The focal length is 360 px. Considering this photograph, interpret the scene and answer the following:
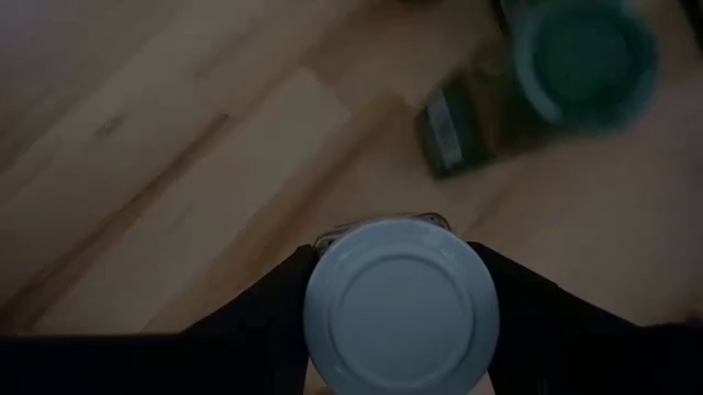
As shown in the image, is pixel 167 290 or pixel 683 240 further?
pixel 683 240

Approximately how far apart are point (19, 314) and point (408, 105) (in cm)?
24.4

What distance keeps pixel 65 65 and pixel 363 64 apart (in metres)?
0.169

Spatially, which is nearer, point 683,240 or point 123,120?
point 123,120

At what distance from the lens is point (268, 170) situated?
20.4 cm

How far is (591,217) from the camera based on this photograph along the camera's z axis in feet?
0.708

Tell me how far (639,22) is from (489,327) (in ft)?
0.346

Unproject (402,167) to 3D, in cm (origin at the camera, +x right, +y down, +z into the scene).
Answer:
(2.8, -2.0, 20.9)

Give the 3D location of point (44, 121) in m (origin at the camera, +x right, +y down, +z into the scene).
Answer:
(-0.173, -0.044, 0.196)

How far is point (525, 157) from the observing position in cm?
21.5

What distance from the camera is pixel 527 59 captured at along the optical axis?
0.105 metres

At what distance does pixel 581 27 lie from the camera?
108 millimetres

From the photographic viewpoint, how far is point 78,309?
192mm

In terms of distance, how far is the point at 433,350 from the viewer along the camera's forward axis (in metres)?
0.080

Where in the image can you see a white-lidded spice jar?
(401,302)

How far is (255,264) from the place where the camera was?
7.89 inches

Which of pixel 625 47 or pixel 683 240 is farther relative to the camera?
pixel 683 240

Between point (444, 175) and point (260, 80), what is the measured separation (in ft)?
0.387
